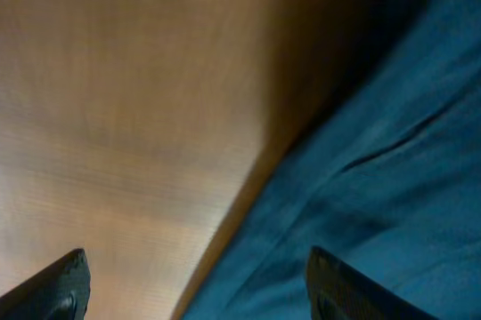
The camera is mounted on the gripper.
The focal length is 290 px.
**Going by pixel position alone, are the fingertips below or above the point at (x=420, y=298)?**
Above.

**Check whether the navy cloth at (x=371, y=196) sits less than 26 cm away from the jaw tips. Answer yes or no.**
Yes.

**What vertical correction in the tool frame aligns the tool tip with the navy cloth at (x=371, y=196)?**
2.3 cm down.

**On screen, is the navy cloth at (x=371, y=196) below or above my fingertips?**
Above.

